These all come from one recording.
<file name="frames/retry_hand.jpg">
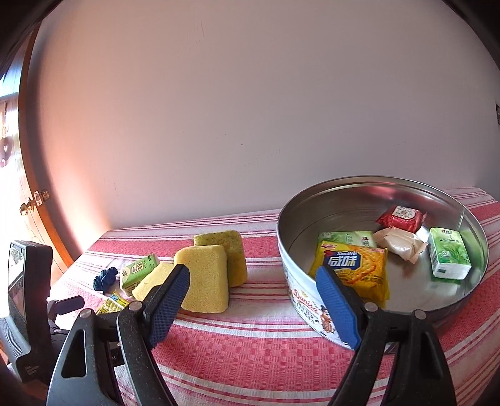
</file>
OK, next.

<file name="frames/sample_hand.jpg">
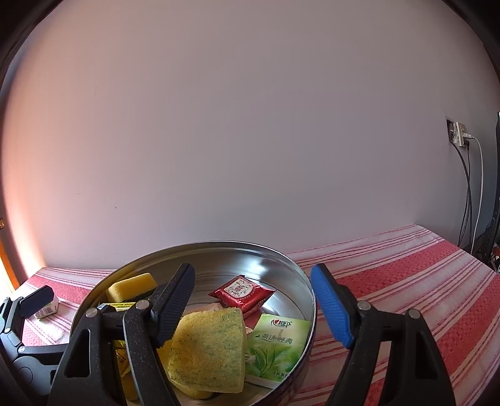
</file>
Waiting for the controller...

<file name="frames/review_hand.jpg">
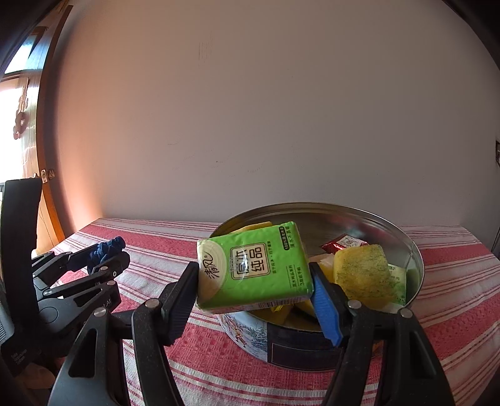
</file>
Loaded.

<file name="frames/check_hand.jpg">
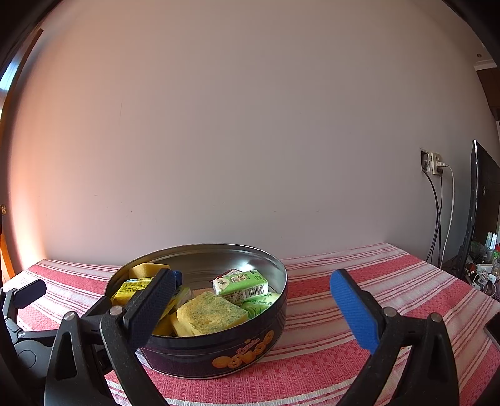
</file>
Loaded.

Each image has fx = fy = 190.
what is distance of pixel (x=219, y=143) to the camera 384 mm.
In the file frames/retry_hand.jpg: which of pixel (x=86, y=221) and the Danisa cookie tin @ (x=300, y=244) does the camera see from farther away Pixel (x=86, y=221) is farther.
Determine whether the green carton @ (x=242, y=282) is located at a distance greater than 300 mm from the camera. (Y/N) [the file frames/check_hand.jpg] N
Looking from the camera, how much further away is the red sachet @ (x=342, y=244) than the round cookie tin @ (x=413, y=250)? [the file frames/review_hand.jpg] It's 88 mm deeper.
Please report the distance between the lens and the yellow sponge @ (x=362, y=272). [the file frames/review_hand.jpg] Depth: 145 mm.
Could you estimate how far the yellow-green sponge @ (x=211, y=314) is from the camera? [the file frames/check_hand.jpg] It's about 171 mm away.
